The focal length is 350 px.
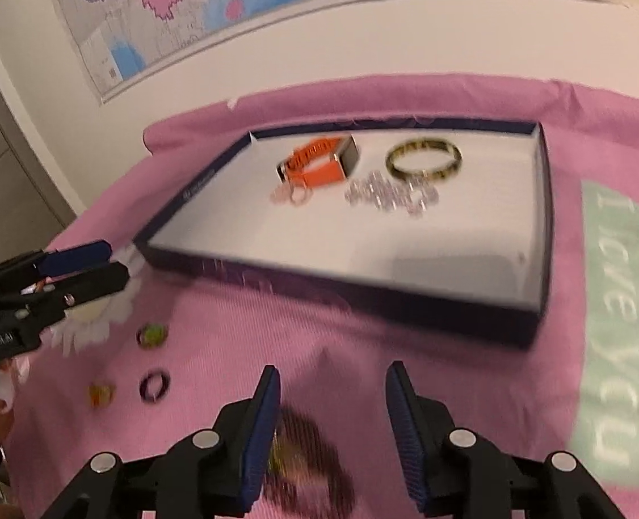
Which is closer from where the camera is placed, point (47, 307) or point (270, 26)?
point (47, 307)

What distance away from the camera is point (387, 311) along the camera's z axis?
0.165 metres

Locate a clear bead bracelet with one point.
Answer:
(391, 194)

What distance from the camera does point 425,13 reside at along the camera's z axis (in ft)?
0.907

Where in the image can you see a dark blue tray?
(340,288)

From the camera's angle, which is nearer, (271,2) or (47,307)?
(47,307)

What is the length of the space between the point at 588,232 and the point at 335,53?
1.092 feet

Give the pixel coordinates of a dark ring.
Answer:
(155, 385)

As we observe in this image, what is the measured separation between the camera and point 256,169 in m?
0.350

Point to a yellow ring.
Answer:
[101,393]

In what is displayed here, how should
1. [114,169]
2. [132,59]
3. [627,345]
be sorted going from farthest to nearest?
[114,169] → [132,59] → [627,345]

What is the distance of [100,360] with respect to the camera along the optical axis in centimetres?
22.0

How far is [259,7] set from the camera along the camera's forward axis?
35.1cm

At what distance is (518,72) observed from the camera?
0.885ft

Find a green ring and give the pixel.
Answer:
[152,334]

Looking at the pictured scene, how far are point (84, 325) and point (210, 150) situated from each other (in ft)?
0.896

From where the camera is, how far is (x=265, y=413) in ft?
0.300

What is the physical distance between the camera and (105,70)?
1.863 feet

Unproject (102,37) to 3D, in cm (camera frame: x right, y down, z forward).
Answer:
(-43.9, -46.1, 49.7)

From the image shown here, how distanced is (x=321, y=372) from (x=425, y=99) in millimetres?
298

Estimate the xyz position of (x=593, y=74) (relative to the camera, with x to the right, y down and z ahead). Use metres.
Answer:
(0.258, -0.187, 0.221)

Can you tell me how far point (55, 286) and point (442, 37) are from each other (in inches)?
15.10

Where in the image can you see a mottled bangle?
(423, 159)
